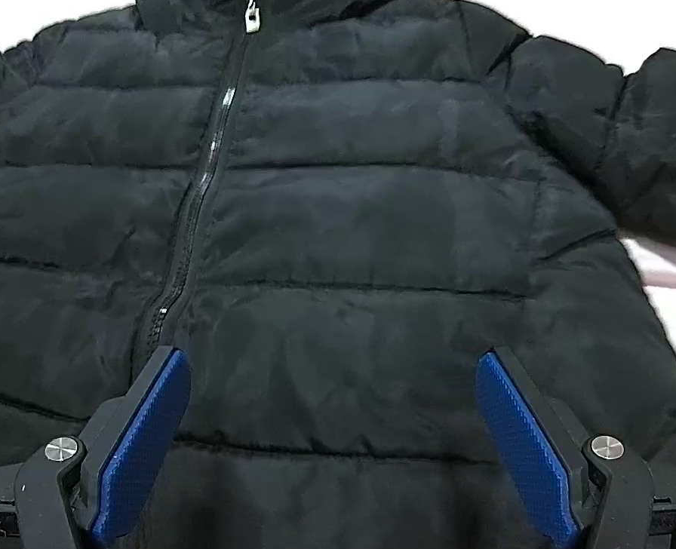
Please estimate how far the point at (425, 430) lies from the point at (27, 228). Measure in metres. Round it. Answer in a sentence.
The distance from the point at (425, 430) to the point at (27, 228) is 0.22 m.

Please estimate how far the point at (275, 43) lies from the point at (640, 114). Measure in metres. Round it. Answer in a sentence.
The distance from the point at (275, 43) to the point at (640, 114) is 0.25 m.

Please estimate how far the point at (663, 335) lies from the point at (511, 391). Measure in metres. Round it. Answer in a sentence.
The distance from the point at (663, 335) to the point at (511, 391) is 0.14 m.

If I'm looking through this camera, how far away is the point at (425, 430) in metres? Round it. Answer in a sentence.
The distance between the lens and the point at (425, 430) is 0.16 m.

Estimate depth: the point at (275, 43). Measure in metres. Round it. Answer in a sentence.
The point at (275, 43) appears at a camera distance of 0.30 m.

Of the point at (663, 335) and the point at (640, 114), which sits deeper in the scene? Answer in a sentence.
Comparing the point at (663, 335) with the point at (640, 114), the object at greater depth is the point at (640, 114).

